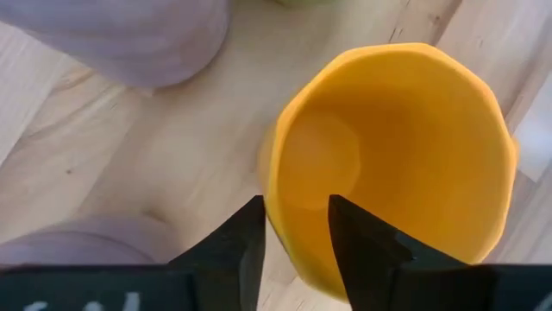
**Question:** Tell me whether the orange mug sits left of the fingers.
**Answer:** No

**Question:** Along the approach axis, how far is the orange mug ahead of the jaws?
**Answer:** 4.5 cm

